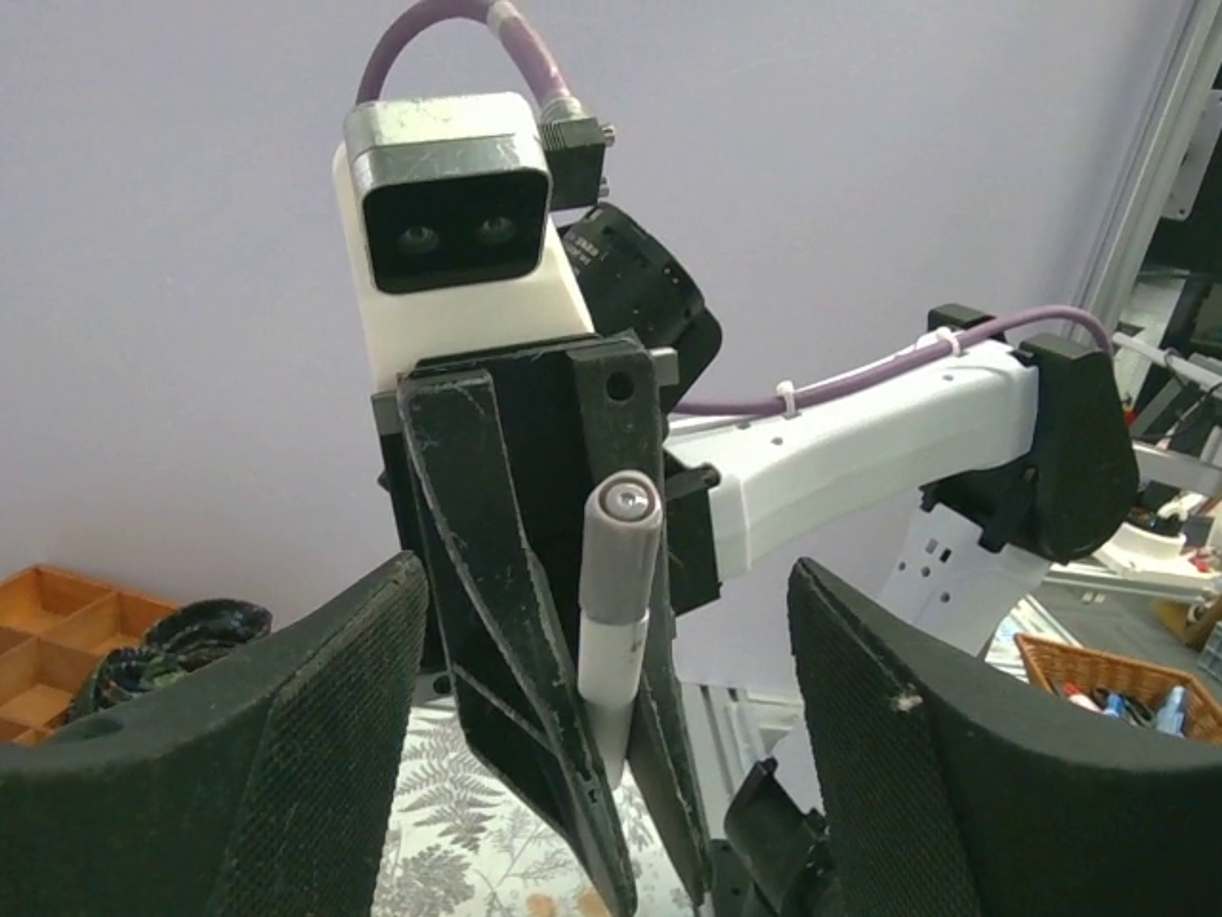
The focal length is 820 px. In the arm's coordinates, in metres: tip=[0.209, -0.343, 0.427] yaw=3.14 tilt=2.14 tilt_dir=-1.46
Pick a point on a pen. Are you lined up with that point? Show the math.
Pen: at (611, 640)
Spot straight below the gripper: (610, 570)
Error right in the picture ≈ 0.003 m
Error up in the picture ≈ 0.008 m (as if seen from straight overhead; perspective puts the point's pixel below the landing spot)
Picture right, in the arm's axes = (cos(yaw), sin(yaw)) = (cos(3.14), sin(3.14)) = (-1.000, 0.002)
Picture up, in the arm's axes = (-sin(yaw), cos(yaw)) = (-0.002, -1.000)
Move = error right × picture right + error up × picture up = 0.003 × (-1.000, 0.002) + 0.008 × (-0.002, -1.000) = (-0.003, -0.008) m
Goal = tip + move = (0.209, -0.343) + (-0.003, -0.008) = (0.206, -0.351) m
Distance to move = √((-0.003)² + (-0.008)²) = 0.009 m
Lined up (within 0.02 m)? 0.009 < 0.02, so yes
